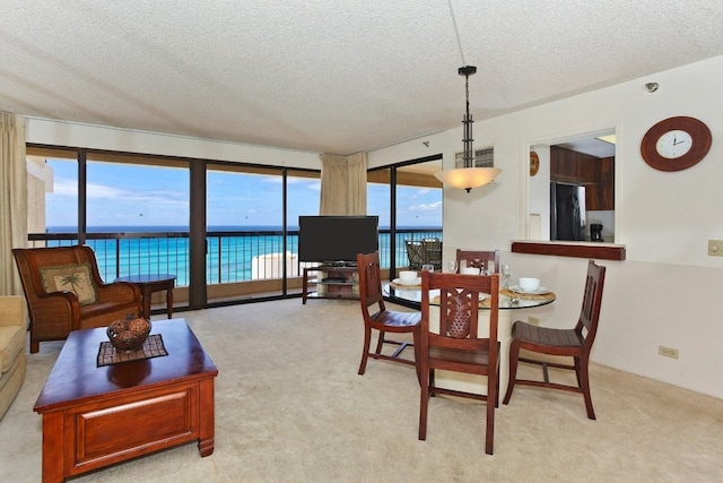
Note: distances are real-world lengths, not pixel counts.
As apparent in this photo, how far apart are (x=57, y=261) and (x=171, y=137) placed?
211 centimetres

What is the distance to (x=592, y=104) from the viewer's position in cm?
332

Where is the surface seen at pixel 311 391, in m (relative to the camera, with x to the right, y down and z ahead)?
(-0.37, 1.09, 2.65)

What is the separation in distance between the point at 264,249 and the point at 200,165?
6.68ft

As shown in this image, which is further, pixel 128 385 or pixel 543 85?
pixel 543 85

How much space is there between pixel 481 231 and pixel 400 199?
206 centimetres

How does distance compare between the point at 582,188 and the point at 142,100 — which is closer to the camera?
the point at 142,100

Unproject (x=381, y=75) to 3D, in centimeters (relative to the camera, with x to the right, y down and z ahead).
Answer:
(16, -138, 303)

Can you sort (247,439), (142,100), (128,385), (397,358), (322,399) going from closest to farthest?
(128,385), (247,439), (322,399), (397,358), (142,100)

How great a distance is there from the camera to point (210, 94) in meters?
3.46

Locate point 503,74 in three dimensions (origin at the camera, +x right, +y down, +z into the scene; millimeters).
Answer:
(1158, -1366, 2977)

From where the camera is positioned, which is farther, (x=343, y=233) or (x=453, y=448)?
(x=343, y=233)

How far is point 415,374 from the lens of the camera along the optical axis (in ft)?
9.75

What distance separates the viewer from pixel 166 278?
14.2 ft

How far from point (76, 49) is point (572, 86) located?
3915mm

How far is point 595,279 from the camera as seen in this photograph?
230 centimetres

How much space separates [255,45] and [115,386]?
2230mm

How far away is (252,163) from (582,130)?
14.3 ft

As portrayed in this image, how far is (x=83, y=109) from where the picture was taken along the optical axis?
12.7 feet

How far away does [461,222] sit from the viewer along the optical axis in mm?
4598

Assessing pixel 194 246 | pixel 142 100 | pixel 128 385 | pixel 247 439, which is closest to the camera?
pixel 128 385

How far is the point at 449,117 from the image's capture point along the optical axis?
420 centimetres

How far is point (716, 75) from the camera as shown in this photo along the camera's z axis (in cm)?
263
